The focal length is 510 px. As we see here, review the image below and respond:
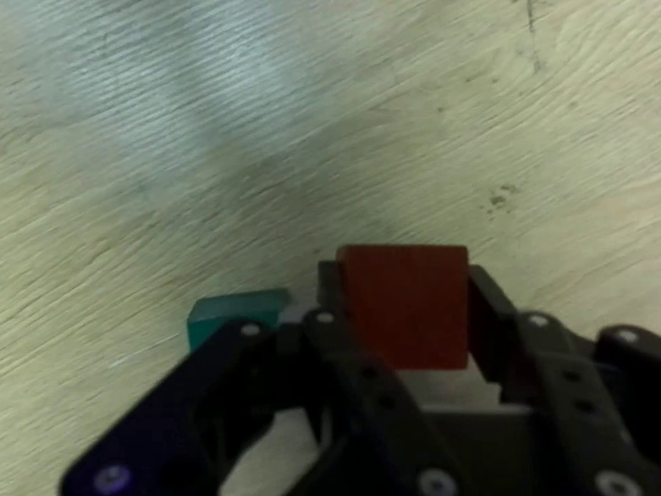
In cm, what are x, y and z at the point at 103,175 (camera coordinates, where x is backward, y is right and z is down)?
(-26.8, -12.4, -4.0)

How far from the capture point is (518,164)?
0.305 metres

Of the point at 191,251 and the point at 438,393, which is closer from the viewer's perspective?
the point at 191,251

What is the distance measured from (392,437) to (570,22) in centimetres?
30.1

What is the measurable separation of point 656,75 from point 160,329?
0.326m

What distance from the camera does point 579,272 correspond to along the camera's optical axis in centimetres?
31.9

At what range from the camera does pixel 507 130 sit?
0.302m

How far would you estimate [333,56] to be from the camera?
11.09 inches

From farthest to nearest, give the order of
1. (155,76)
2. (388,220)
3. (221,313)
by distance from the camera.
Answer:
(388,220)
(155,76)
(221,313)

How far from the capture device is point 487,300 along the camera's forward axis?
14.3 centimetres

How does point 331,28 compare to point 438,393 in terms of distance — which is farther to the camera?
point 438,393

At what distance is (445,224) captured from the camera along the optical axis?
0.992 feet

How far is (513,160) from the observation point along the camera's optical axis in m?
0.305

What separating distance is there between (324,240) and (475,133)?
0.107 meters

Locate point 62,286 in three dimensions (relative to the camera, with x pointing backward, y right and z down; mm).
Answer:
(-271, -149, 21)

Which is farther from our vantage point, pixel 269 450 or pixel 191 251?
pixel 269 450

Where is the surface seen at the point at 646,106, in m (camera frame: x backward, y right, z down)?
(-0.314, 0.187, -0.084)

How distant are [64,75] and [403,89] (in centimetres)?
18.4

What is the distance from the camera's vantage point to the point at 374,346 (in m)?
0.163

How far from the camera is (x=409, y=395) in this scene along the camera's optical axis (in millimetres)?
92

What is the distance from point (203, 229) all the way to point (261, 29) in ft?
0.372

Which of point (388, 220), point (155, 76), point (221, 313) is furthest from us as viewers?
point (388, 220)

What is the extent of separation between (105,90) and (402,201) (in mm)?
175
